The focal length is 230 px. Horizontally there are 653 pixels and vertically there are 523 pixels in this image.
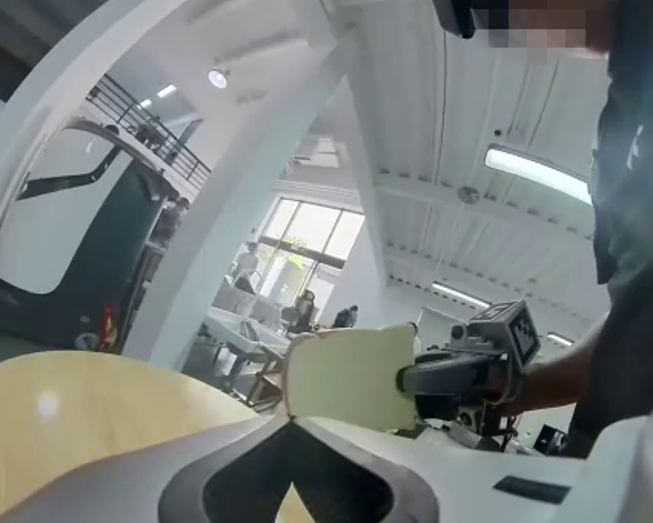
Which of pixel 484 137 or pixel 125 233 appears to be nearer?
pixel 125 233

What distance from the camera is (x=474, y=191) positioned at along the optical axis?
6.002 ft

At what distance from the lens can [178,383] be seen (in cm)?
41.0

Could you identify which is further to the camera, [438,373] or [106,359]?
[106,359]

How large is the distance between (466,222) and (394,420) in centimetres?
307.2

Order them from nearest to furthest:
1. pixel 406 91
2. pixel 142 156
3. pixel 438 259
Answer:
pixel 142 156, pixel 406 91, pixel 438 259

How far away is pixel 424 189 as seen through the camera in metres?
2.43

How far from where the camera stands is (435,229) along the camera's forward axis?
3.17m

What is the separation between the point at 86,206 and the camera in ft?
2.20

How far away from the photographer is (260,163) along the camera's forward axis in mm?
1000

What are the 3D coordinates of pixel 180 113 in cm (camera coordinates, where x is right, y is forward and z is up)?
(-373.8, 511.9, 415.8)

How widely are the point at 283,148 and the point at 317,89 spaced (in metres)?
0.46

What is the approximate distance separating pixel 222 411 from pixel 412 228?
3450mm

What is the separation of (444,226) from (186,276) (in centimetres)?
309.4

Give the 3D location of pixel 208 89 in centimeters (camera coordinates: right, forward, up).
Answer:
(-266.5, 462.8, 424.6)

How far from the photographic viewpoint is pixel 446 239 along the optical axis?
3.22 m

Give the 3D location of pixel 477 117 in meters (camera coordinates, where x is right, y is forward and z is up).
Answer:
(1.162, 1.553, 1.121)

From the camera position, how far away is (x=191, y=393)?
407mm

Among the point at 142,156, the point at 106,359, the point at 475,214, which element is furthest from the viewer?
the point at 475,214

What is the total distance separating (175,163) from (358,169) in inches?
211.67

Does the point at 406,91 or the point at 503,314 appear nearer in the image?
the point at 503,314

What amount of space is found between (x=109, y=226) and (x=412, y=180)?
8.695 feet

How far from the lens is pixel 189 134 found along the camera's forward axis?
5699mm
